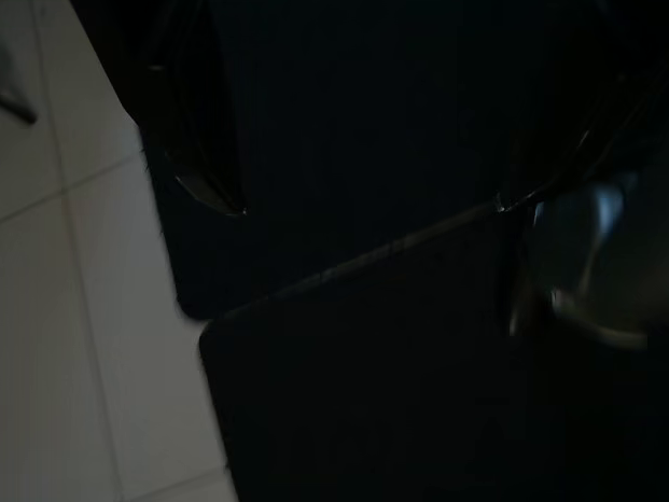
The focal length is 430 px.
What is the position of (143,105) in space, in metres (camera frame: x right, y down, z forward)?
(-0.031, -0.024, 0.070)

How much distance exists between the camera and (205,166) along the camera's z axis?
0.083m

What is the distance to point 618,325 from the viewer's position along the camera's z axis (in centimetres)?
24.0

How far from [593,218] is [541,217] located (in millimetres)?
56

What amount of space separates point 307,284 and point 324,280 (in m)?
0.016

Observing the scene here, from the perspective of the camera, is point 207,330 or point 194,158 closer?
point 194,158

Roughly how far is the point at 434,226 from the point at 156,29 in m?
0.320

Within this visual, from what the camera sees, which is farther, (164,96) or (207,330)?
(207,330)

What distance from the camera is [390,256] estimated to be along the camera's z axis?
14.71 inches

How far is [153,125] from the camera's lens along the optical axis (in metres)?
0.073

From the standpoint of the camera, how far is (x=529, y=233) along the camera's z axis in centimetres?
29.8

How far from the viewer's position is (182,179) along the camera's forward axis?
8.8 cm

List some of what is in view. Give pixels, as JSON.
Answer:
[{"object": "black mat", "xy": [371, 400]}]

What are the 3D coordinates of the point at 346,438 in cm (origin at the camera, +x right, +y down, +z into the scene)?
(1.0, 15.9, 35.8)

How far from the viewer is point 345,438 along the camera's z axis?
1.176 feet

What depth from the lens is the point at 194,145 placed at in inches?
3.06

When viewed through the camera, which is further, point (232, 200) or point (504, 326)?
point (504, 326)

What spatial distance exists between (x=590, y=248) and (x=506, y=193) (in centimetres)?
14.2
